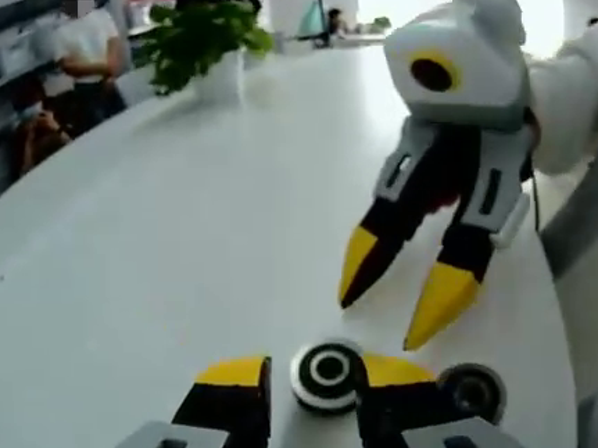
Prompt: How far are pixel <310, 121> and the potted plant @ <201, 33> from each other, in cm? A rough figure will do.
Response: 36 centimeters

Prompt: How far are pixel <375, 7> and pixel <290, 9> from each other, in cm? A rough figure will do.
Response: 137 centimeters

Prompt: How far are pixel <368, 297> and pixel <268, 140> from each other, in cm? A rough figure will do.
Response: 31 centimeters

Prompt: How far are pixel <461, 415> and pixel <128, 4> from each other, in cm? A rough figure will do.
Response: 282 centimeters

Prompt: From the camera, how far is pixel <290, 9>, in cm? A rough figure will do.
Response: 384 centimeters

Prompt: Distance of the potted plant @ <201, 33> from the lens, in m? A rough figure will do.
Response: 0.54 meters

